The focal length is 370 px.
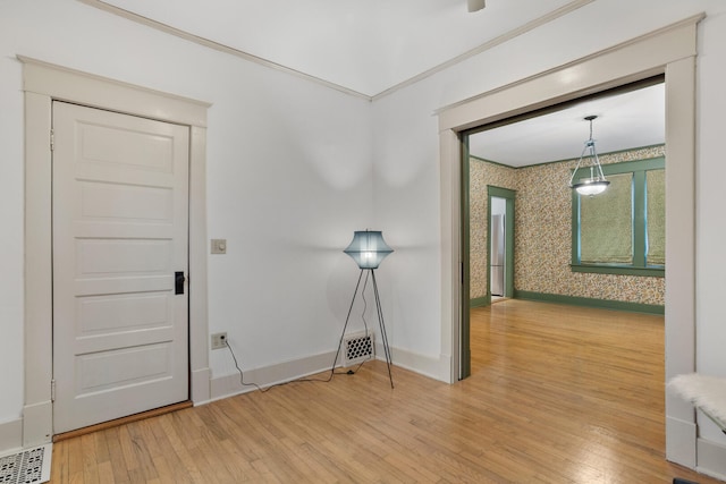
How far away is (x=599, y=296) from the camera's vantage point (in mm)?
6480

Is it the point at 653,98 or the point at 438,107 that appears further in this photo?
the point at 653,98

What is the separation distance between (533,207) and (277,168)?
5823mm

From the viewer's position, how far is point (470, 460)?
79.0 inches

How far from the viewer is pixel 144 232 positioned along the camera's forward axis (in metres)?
2.53

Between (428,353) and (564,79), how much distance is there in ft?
7.65

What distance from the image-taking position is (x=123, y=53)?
8.02 feet

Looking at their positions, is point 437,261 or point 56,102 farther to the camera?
point 437,261

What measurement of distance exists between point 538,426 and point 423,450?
814 mm

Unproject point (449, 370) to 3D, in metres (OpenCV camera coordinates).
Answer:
(0.72, 1.07, 3.11)

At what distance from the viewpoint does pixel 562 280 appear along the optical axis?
6.93m

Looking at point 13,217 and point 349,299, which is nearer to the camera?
point 13,217

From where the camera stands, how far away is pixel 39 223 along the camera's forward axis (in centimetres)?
217

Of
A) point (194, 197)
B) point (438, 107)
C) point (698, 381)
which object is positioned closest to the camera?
point (698, 381)

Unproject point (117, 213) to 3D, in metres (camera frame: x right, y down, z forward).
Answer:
(-1.60, -0.18, 2.43)

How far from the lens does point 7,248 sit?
209 centimetres

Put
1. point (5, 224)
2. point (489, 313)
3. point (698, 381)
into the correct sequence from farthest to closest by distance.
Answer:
point (489, 313) > point (5, 224) > point (698, 381)

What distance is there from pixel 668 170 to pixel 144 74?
3250 mm

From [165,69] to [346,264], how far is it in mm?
2132

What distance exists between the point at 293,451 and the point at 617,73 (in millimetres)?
2870

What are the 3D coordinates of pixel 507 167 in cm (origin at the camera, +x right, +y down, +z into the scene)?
(284, -147, 733)

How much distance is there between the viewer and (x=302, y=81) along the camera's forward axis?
3318mm

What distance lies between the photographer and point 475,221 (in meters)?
6.60
